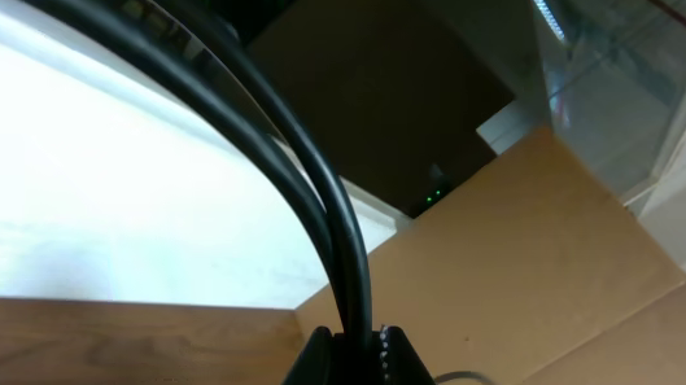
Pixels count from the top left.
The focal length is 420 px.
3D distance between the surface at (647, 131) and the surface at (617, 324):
2918 mm.
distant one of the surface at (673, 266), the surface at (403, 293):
The surface at (403, 293).
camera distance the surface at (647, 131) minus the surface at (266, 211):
2286 mm.
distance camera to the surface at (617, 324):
746 mm.
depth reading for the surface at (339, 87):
1226 mm.
